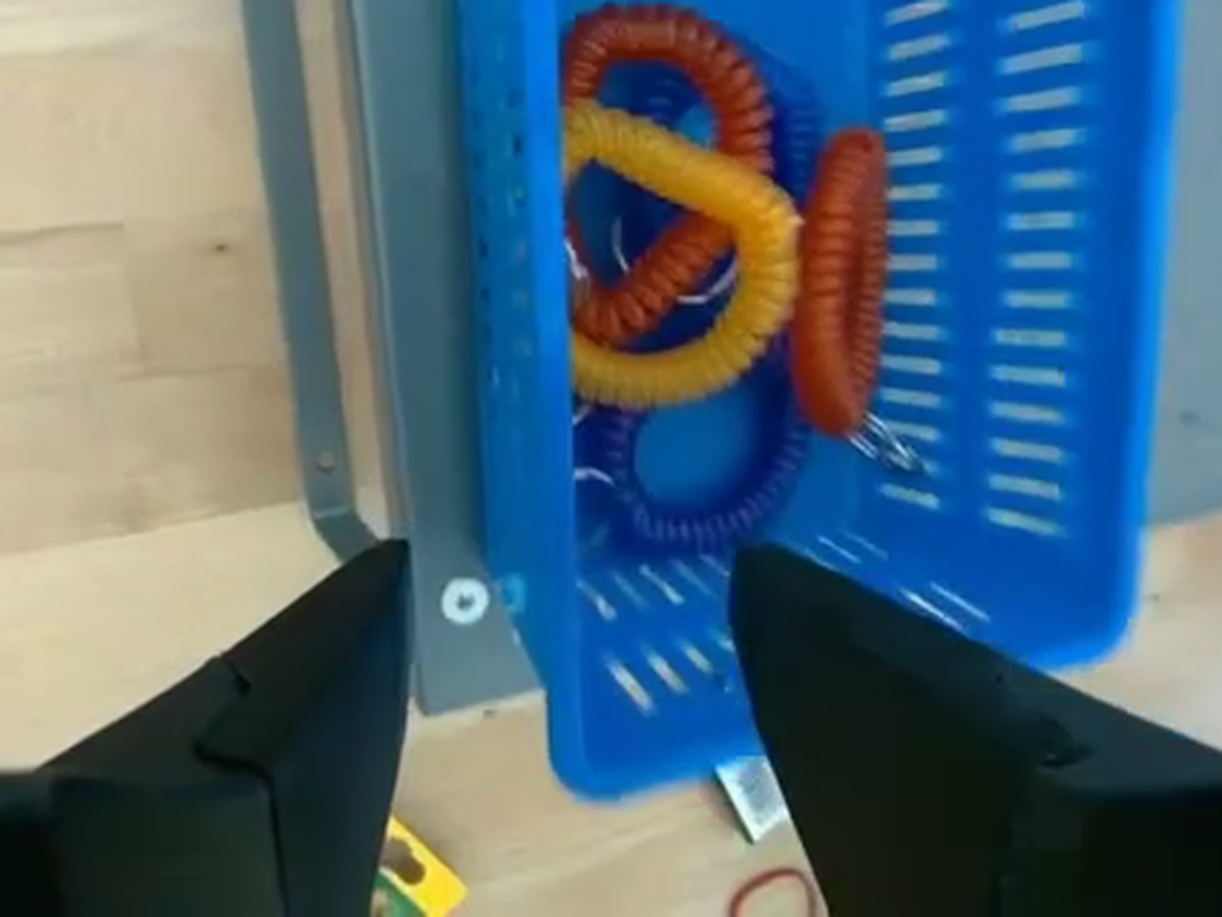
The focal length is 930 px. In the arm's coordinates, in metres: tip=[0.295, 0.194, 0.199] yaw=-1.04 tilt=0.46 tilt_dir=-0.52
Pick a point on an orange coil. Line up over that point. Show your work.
Orange coil: pixel (659, 35)
Going straight down, the gripper lands at: (410, 474)
Gap right in the picture ≈ 0.046 m
Gap up in the picture ≈ 0.078 m
Picture right, in the arm's axes = (cos(yaw), sin(yaw)) = (cos(-1.04), sin(-1.04)) = (0.506, -0.862)
Picture up, in the arm's axes = (-sin(yaw), cos(yaw)) = (0.862, 0.506)
Move = gap right × picture right + gap up × picture up = 0.046 × (0.506, -0.862) + 0.078 × (0.862, 0.506) = (0.091, 0.000) m
Target = tip + move = (0.295, 0.194) + (0.091, 0.000) = (0.386, 0.194) m
Length of the move = √(0.091² + 0.000²) = 0.091 m
Already lined up (within 0.02 m)? 0.091 ≥ 0.02, so no
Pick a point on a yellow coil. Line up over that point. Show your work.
Yellow coil: pixel (691, 173)
Going straight down, the gripper lands at: (410, 474)
Gap right in the picture ≈ 0.048 m
Gap up in the picture ≈ 0.053 m
Picture right, in the arm's axes = (cos(yaw), sin(yaw)) = (cos(-1.04), sin(-1.04)) = (0.506, -0.862)
Picture up, in the arm's axes = (-sin(yaw), cos(yaw)) = (0.862, 0.506)
Move = gap right × picture right + gap up × picture up = 0.048 × (0.506, -0.862) + 0.053 × (0.862, 0.506) = (0.070, -0.015) m
Target = tip + move = (0.295, 0.194) + (0.070, -0.015) = (0.365, 0.179) m
Length of the move = √(0.070² + (-0.015)²) = 0.072 m
Already lined up (within 0.02 m)? 0.072 ≥ 0.02, so no
